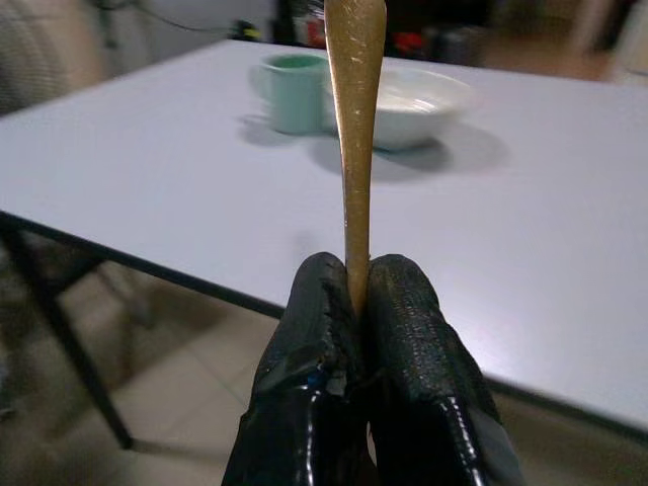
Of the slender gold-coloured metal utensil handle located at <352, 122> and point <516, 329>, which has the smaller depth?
The slender gold-coloured metal utensil handle located at <352, 122> and point <516, 329> differ in depth, and the closer of them is the slender gold-coloured metal utensil handle located at <352, 122>.
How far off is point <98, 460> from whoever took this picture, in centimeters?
The estimated depth of point <98, 460> from the camera is 81.5 cm.
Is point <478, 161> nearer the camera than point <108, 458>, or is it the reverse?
In this photo, of point <478, 161> and point <108, 458>, the one closer to the camera is point <478, 161>.
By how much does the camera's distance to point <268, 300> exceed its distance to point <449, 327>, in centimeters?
Point <268, 300> sits deeper in the scene than point <449, 327>, by 18.7 cm.
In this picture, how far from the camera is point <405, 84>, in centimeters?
Point <405, 84> lies at roughly 47.4 cm from the camera.
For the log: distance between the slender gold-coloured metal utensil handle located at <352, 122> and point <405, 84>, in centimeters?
The segment joining the slender gold-coloured metal utensil handle located at <352, 122> and point <405, 84> has a length of 41.6 cm.
